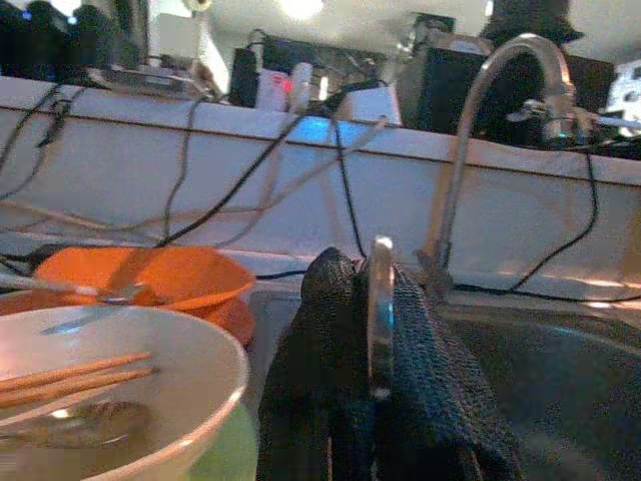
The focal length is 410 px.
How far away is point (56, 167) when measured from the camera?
20.25 inches

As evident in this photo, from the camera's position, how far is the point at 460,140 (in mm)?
529

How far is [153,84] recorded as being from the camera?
1.538 feet

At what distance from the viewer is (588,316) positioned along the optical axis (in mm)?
582

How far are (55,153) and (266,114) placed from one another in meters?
0.272

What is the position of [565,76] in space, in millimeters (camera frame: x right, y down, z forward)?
(215, -147, 358)

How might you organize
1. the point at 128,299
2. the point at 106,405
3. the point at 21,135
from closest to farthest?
the point at 106,405 → the point at 128,299 → the point at 21,135

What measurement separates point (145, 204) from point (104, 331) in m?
0.310

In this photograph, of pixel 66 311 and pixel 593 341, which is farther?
pixel 593 341

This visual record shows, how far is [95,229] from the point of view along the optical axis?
0.531m

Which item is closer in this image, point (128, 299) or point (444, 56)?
point (128, 299)

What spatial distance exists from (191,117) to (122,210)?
15.4cm

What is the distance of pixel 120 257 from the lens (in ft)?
1.423

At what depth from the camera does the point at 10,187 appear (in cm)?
51.4

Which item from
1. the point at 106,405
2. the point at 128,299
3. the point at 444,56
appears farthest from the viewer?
the point at 444,56

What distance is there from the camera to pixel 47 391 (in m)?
0.213

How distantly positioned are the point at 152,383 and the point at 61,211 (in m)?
0.391

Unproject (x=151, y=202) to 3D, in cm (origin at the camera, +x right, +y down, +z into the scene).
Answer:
(-22.7, -5.2, 53.4)

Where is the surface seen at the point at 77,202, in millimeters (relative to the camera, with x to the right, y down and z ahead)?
(-322, -51, 526)

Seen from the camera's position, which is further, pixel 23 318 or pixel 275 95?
pixel 275 95

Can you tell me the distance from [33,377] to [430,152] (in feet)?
1.620

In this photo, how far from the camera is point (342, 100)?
54.0 cm

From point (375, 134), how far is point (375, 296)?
499 millimetres
